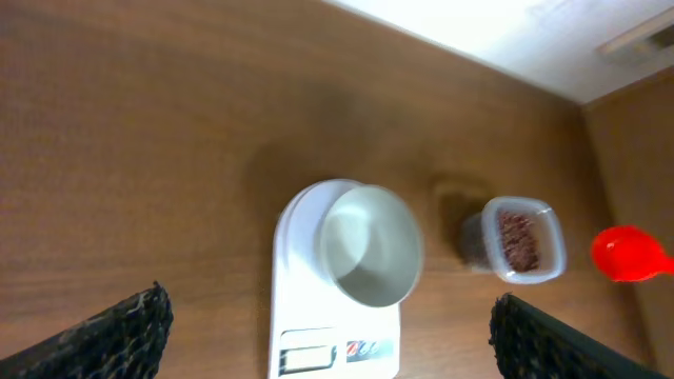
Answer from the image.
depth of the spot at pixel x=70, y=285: 11 in
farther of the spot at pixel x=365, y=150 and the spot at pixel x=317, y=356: The spot at pixel x=365, y=150
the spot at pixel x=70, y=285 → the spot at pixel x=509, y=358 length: 13 in
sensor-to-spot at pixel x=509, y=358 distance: 4 in
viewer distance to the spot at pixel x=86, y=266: 11 in
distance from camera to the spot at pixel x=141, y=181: 13 in
